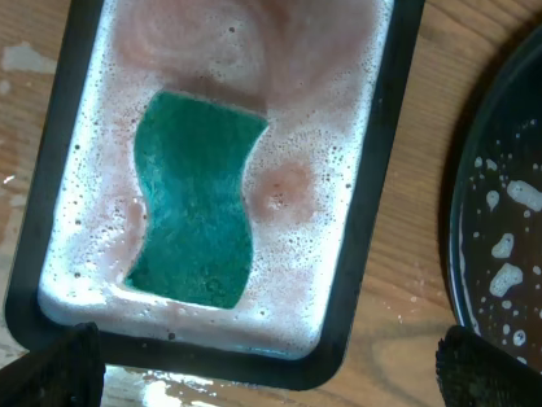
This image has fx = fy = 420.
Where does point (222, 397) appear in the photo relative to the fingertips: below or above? Point (222, 397) appears below the fingertips in the photo.
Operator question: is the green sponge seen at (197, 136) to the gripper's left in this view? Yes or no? yes
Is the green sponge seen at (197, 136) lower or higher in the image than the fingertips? In the image, the green sponge seen at (197, 136) appears higher than the fingertips.
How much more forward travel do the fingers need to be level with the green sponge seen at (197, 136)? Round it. 18 centimeters along the approach axis.
